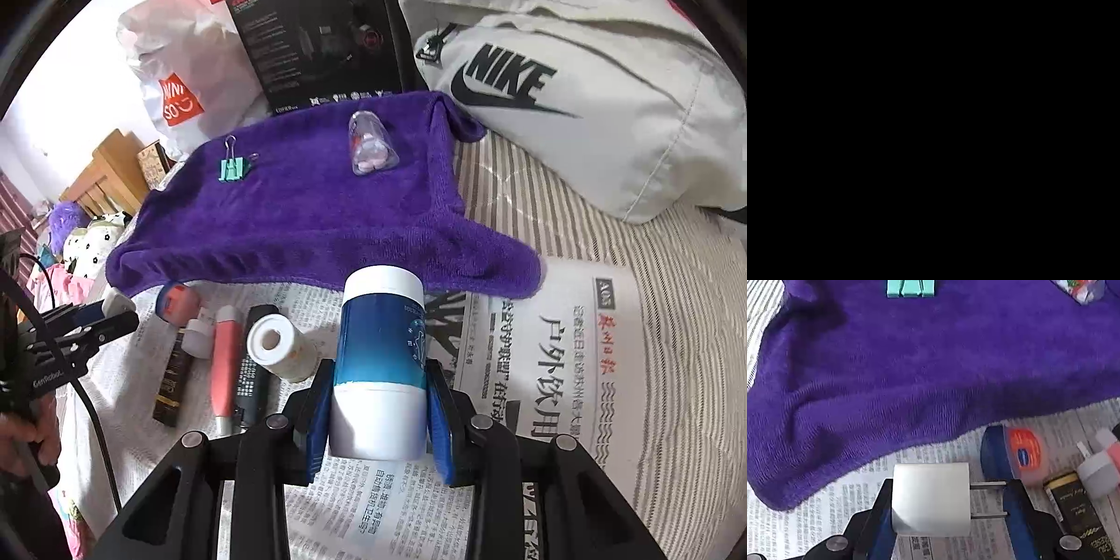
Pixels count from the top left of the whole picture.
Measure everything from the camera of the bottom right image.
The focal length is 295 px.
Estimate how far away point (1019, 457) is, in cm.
15.1
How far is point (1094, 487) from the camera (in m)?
0.150
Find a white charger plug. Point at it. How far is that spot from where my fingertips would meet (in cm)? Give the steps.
Where the fingertips would meet: pixel (952, 489), depth ≈ 13.1 cm
White charger plug: pixel (930, 499), depth ≈ 10.0 cm
Ahead = object depth - fingertip depth = 10.0 - 13.1 = -3.1 cm
Right of the fingertips ≈ -0.8 cm
Down from the fingertips ≈ -0.4 cm
Straight-line distance = √(ahead² + right² + down²) = √((-3.1)² + (-0.8)² + (-0.4)²) = 3.2 cm
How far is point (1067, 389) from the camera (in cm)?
17.5
